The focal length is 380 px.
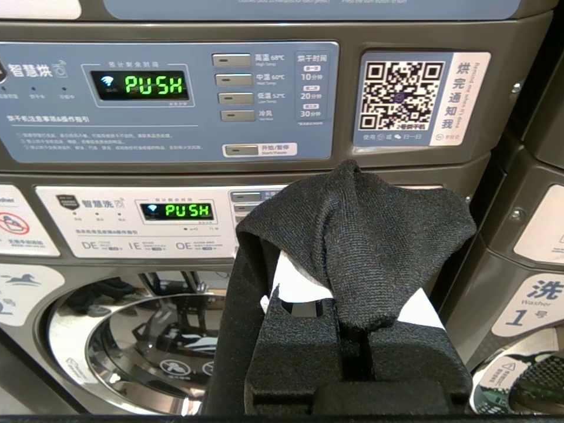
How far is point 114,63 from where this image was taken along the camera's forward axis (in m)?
0.28

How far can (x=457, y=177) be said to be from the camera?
0.37 meters

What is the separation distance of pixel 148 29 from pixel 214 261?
0.828 ft

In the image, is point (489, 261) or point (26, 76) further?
point (489, 261)

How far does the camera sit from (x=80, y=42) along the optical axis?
0.27 m

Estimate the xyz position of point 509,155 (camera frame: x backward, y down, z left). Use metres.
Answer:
(-0.389, -0.059, -0.239)

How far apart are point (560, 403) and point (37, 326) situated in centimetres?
90.2

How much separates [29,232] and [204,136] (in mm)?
241

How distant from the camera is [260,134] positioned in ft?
1.04

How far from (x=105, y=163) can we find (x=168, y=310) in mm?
274

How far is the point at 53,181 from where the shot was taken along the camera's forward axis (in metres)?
0.36

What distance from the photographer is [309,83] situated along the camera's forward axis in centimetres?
28.7

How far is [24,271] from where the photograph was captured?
46.7 centimetres

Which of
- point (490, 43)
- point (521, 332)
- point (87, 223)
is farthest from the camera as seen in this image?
point (521, 332)

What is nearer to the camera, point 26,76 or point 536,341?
point 26,76

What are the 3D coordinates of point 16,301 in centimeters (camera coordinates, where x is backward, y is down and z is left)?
(-51.6, 11.8, 34.7)

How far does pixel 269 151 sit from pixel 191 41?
105 mm

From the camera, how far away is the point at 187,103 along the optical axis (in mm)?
300

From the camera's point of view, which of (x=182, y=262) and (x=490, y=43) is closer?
(x=490, y=43)

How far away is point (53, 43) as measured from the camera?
27.1 cm

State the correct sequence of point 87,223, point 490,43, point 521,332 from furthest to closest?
point 521,332 → point 87,223 → point 490,43

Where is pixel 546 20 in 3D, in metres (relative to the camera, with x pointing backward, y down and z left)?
(-0.278, -0.145, -0.201)

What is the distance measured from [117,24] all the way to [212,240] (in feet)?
0.72
